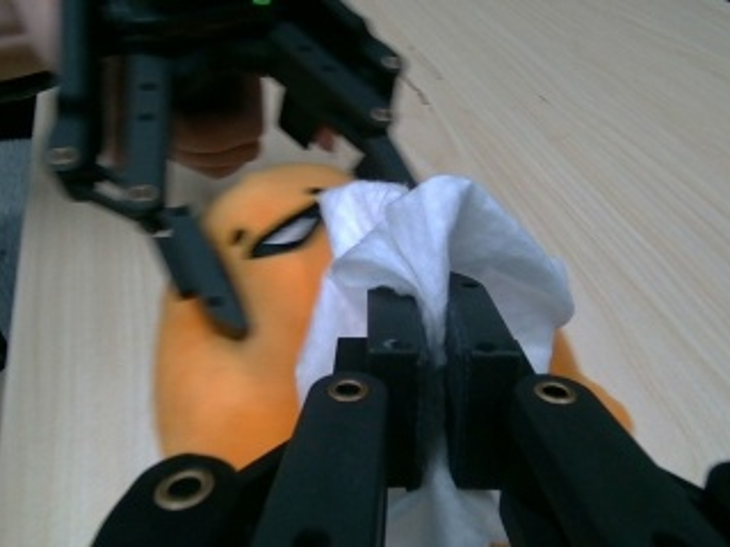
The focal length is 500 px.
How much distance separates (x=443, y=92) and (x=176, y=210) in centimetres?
27.7

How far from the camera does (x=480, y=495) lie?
81mm

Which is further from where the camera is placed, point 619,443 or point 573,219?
point 573,219

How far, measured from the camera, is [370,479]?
0.052m

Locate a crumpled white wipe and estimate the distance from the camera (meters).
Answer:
(436,258), 0.092 meters

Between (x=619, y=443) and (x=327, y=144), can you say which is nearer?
(x=619, y=443)

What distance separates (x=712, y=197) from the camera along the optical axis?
0.284 m

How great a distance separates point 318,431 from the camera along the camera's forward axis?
60 millimetres

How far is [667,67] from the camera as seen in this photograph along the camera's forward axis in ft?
1.253

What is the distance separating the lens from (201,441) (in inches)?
3.90

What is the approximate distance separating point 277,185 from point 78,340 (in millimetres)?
147

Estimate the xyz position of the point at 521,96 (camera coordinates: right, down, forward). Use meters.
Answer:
(0.114, -0.129, 0.358)

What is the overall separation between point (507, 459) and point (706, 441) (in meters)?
0.167

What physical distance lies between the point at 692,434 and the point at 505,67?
298 millimetres

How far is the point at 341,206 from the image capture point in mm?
116

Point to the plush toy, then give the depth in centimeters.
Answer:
(231, 343), 10.7 centimeters

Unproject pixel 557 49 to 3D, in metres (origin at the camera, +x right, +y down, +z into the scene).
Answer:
(0.159, -0.186, 0.405)

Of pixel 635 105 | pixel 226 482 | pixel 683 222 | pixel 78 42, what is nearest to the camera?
pixel 226 482

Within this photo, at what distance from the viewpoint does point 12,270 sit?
46.10 inches
